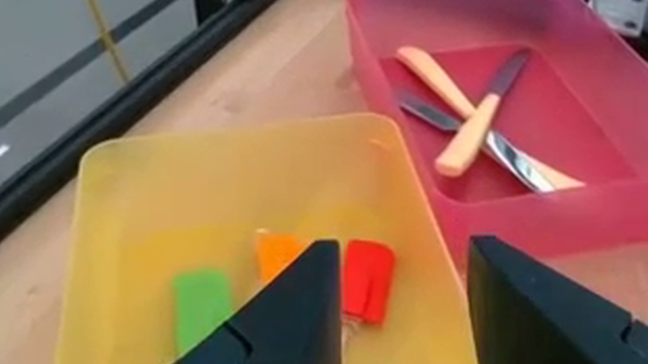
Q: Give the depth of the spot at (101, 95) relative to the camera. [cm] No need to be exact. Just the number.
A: 207
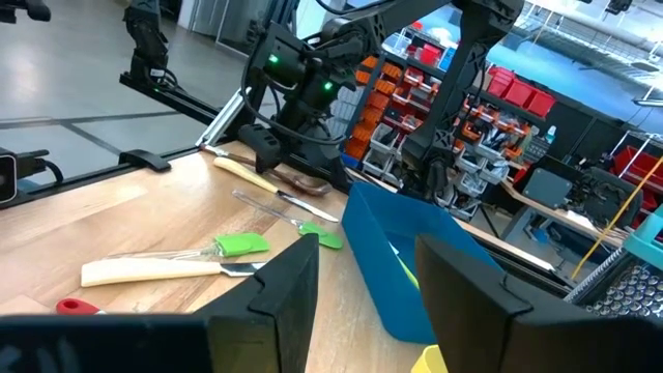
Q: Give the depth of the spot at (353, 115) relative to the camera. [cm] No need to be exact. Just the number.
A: 256
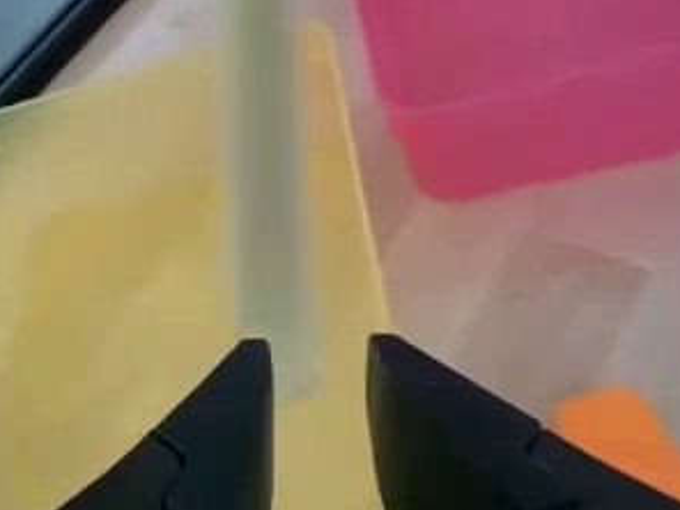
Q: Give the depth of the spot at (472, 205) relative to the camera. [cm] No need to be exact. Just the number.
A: 32
